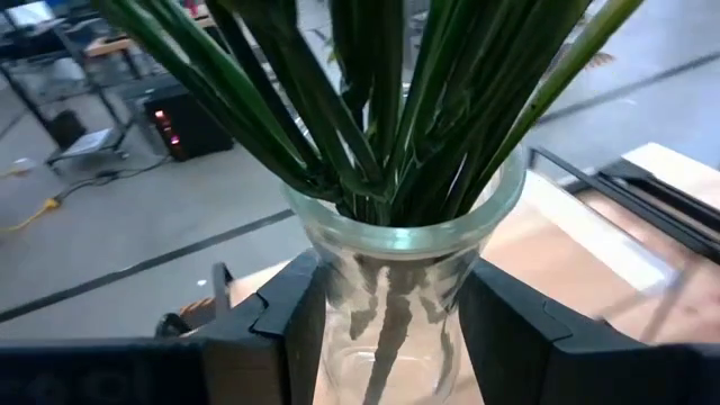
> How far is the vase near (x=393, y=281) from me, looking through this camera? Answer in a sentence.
From the viewpoint of this photo, the vase near (x=393, y=281) is 0.08 metres away.
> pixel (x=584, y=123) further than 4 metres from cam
no
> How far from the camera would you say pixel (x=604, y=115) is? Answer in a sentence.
The range from the camera to pixel (x=604, y=115) is 2.28 metres.
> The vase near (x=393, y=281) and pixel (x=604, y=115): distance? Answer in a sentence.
The Euclidean distance from the vase near (x=393, y=281) to pixel (x=604, y=115) measures 2.74 metres.
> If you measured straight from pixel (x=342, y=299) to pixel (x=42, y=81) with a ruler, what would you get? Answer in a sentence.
Pixel (x=342, y=299) and pixel (x=42, y=81) sit about 4.14 metres from each other.
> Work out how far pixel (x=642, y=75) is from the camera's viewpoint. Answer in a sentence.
The z-distance from the camera to pixel (x=642, y=75) is 2.56 metres.
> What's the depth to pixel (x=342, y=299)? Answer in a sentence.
As far as I can tell, pixel (x=342, y=299) is 0.09 metres from the camera.
